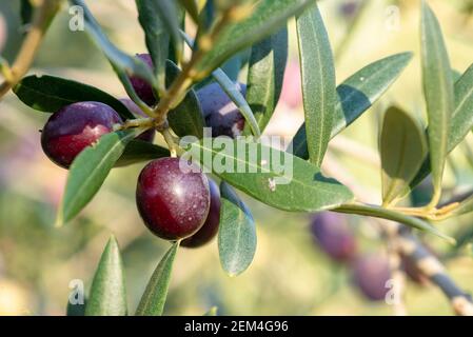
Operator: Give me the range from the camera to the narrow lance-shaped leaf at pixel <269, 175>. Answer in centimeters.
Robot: 30.1 cm
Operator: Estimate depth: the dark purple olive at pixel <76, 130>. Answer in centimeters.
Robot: 30.3 cm
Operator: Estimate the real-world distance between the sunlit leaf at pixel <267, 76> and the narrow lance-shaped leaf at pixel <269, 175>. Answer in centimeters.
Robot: 5.1 cm
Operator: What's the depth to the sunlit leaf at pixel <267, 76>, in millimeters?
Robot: 343 mm
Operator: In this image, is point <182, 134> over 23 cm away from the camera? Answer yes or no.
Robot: Yes
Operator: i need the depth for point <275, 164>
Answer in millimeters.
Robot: 303 mm
